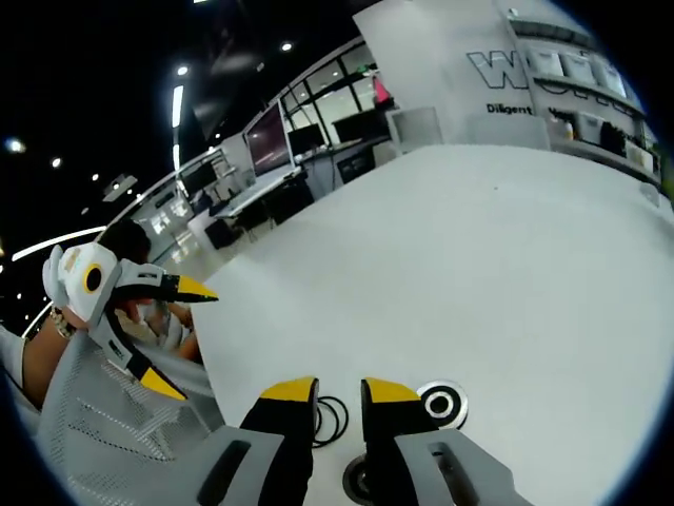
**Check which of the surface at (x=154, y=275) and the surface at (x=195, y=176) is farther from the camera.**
My answer is the surface at (x=195, y=176).

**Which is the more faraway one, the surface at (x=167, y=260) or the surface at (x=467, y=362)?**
The surface at (x=167, y=260), by depth.

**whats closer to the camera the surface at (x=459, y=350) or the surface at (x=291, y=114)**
the surface at (x=459, y=350)

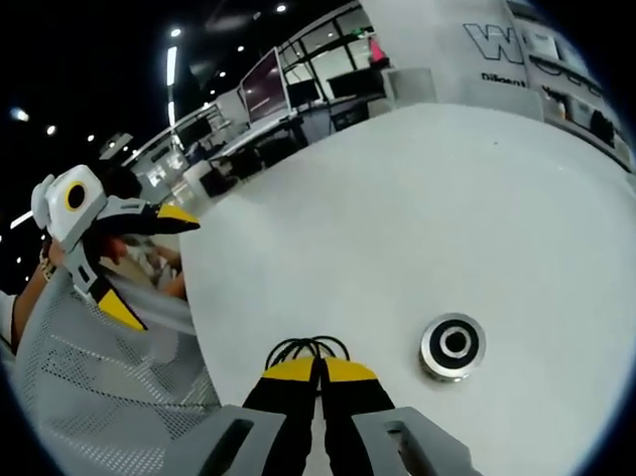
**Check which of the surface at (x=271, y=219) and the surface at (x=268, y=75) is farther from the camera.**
My answer is the surface at (x=268, y=75).

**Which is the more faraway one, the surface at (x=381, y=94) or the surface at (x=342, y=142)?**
The surface at (x=381, y=94), by depth.

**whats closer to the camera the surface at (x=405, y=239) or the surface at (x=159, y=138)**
the surface at (x=405, y=239)

